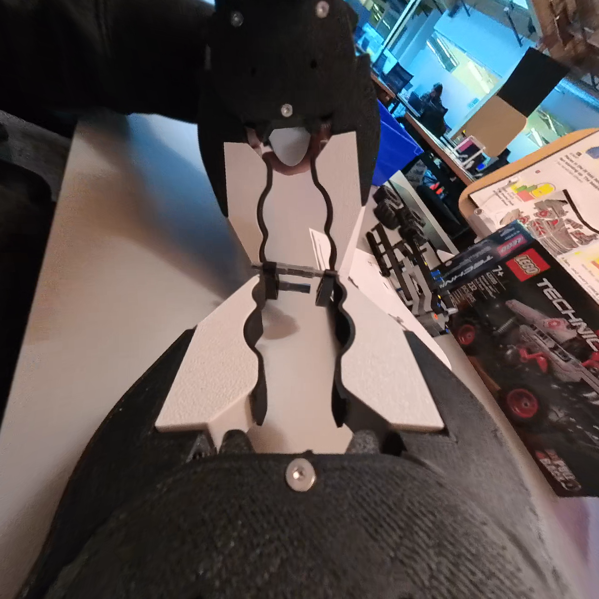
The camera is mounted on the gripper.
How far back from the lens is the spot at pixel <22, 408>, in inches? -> 4.0 inches
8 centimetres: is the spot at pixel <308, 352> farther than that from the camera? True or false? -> True
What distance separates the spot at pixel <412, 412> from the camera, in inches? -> 2.6 inches
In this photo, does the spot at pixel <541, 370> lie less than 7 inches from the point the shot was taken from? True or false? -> False
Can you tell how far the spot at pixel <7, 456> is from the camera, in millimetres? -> 92 millimetres
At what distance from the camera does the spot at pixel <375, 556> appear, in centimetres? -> 4.0 centimetres
